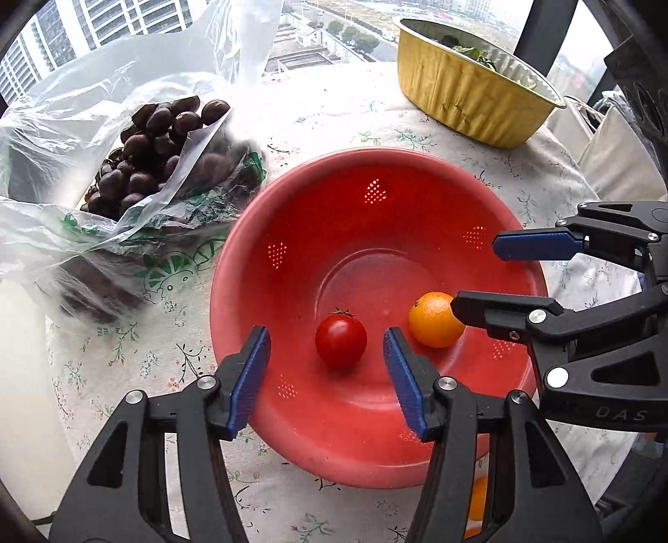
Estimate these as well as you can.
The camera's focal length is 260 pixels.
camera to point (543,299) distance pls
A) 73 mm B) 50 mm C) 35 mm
A
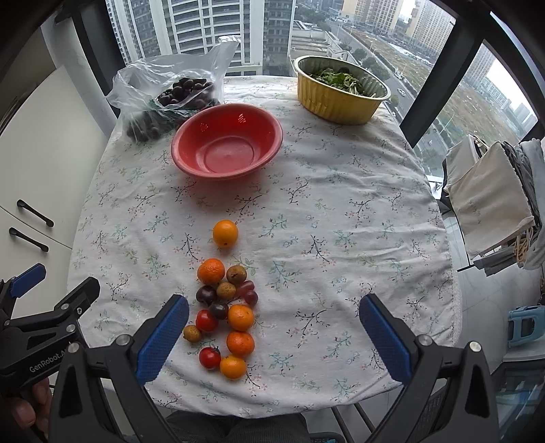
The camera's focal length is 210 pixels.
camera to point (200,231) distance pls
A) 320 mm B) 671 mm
A
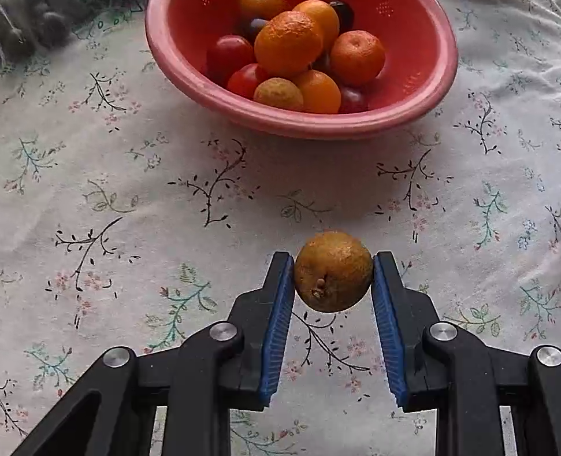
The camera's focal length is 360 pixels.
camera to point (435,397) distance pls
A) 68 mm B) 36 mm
A
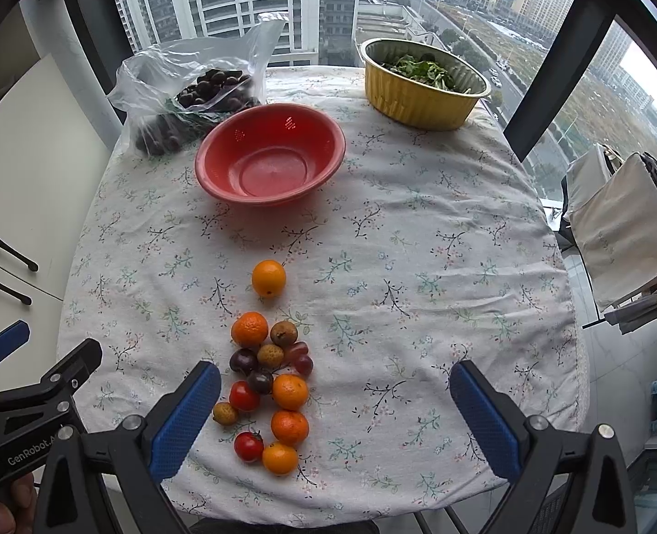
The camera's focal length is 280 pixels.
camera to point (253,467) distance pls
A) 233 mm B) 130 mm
A
